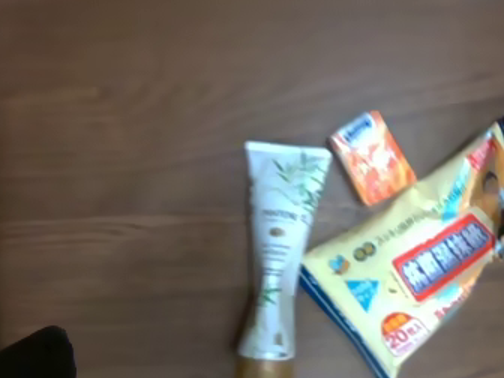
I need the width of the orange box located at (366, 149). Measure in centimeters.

5.1 centimeters, roughly.

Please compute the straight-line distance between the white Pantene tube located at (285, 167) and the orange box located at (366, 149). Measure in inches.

Somewhere around 2.9 inches.

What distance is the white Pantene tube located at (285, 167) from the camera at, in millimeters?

Close to 442 millimeters.

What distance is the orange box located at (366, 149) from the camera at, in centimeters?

It's roughly 43.9 centimeters from the lens.

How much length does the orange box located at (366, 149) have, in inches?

My estimate is 2.9 inches.

